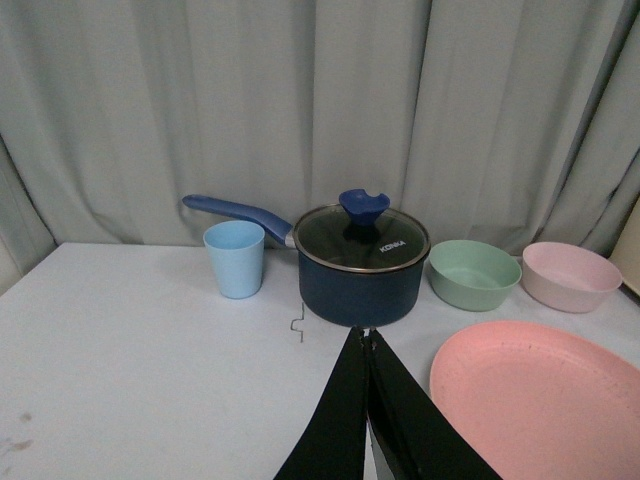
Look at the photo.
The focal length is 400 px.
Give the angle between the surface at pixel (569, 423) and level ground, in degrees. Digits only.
1
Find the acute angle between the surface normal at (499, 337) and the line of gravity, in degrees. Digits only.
63
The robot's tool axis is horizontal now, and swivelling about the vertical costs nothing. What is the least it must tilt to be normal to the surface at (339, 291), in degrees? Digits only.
4
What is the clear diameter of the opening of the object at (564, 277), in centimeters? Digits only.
11.8
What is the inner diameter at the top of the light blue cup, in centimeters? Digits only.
7.1
